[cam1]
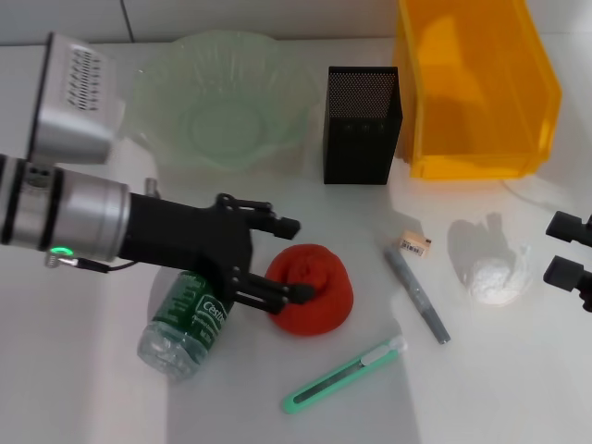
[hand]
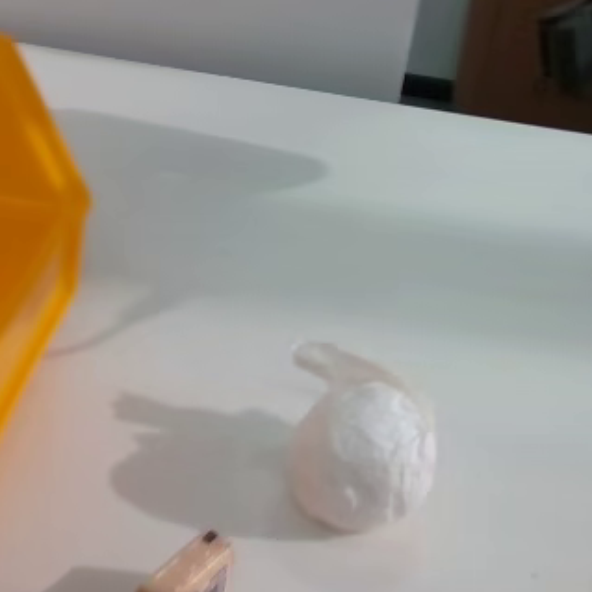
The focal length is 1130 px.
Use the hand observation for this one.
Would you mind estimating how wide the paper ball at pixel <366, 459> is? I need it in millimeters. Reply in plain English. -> It's about 49 millimetres across.
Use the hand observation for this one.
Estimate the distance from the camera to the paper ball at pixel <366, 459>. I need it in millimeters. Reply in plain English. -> That's 363 millimetres.
